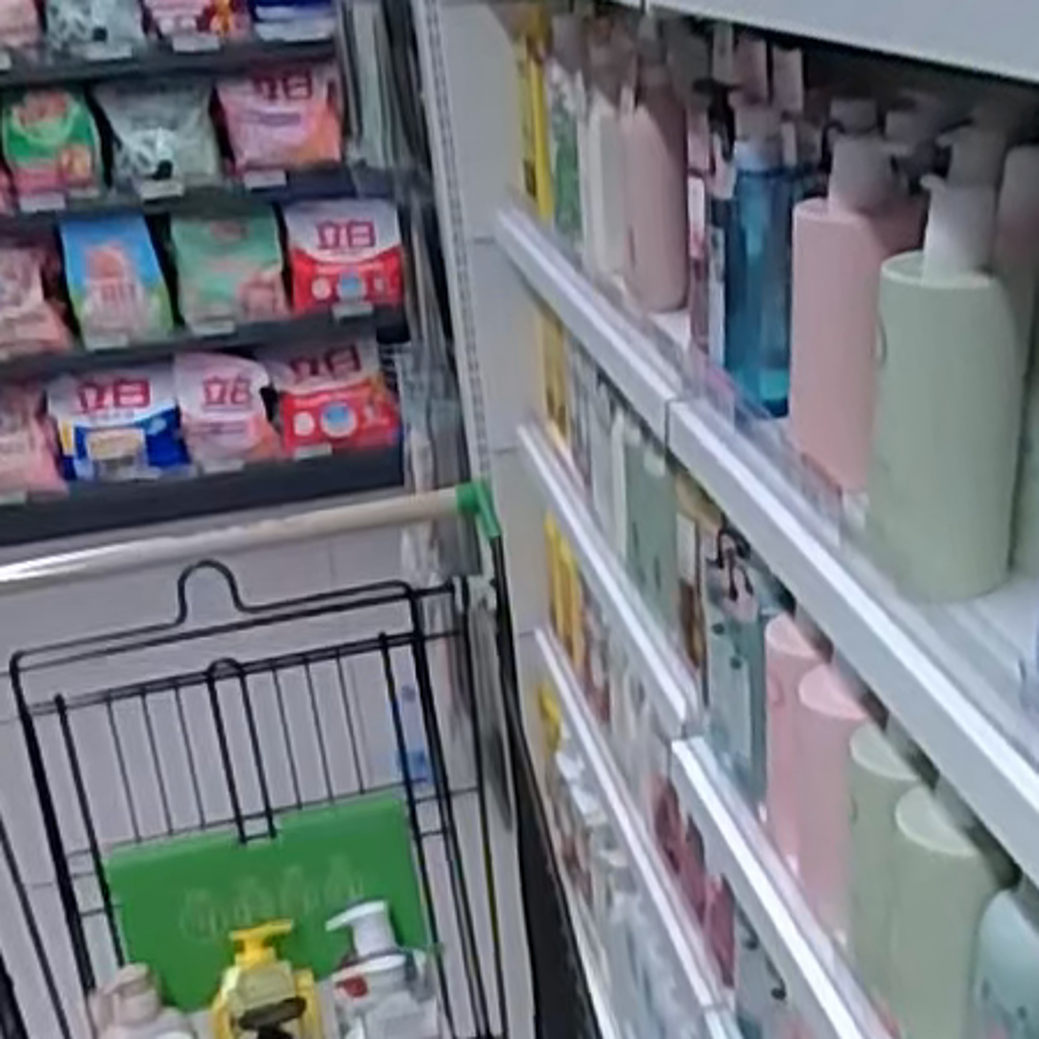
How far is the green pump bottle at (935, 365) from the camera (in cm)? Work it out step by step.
Edges: (959, 181), (938, 601)
Actual size ~ 22.0 cm
Size in the image = sqrt((959 - 938)**2 + (601 - 181)**2) = 421 px
Focal length ~ 1440 px
Depth = focal length * actual size / size in the image = 1440 * 22.0 / 421 = 75.2 cm
